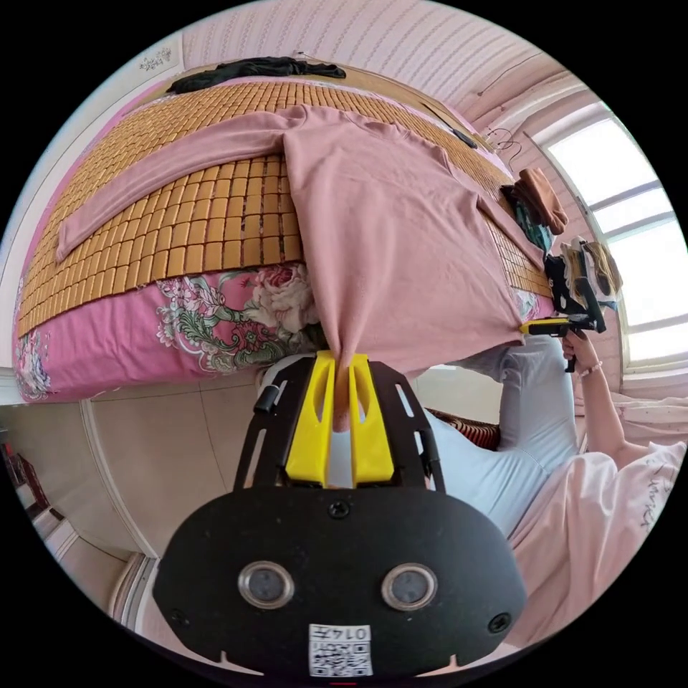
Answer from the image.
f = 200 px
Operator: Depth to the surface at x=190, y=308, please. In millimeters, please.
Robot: 200
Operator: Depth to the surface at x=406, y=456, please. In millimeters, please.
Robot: 66
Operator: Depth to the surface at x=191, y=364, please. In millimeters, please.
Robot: 215
